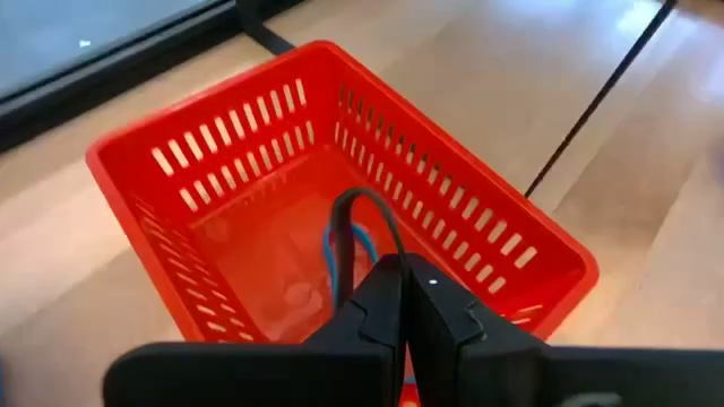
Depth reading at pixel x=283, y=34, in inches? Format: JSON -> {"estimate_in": 10.5}
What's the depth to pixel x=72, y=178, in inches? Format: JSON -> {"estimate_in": 7.6}
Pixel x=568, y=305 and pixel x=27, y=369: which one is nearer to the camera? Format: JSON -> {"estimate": "pixel x=568, y=305"}
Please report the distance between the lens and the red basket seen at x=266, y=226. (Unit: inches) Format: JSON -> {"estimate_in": 7.1}
